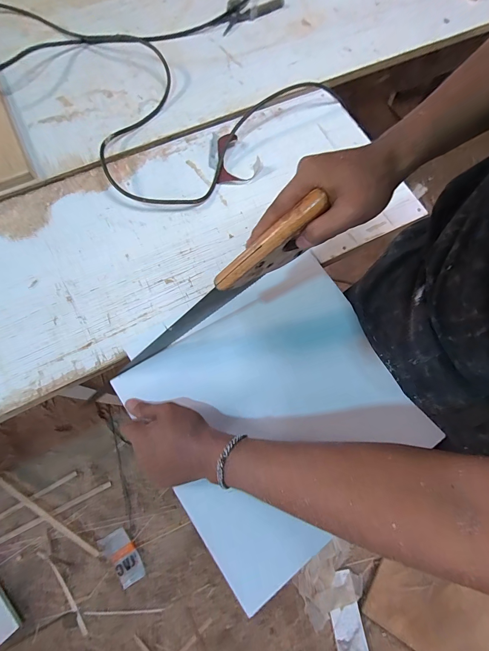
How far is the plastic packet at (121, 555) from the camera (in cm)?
107.2
